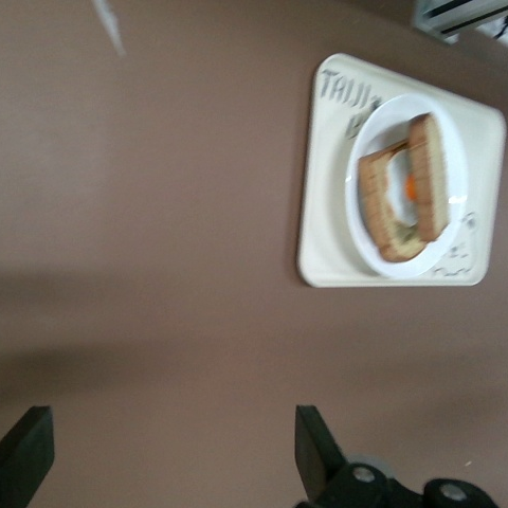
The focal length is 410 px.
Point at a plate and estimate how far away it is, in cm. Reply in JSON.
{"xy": [386, 124], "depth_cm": 48.8}
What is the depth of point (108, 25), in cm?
35.5
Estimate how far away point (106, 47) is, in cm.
35.7
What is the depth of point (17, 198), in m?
0.34
